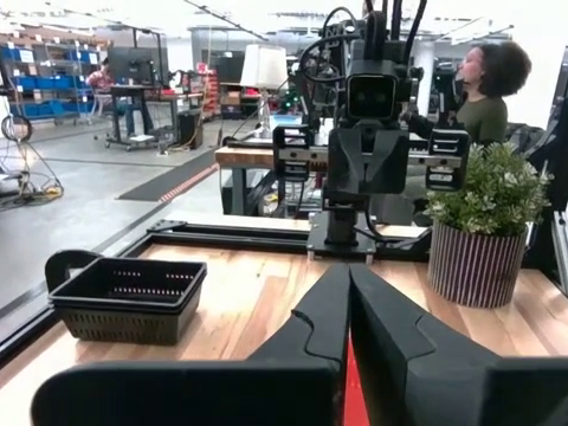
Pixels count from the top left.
How far off are the gripper fingertips from the black basket at (127, 302)?
=> 40.9 centimeters
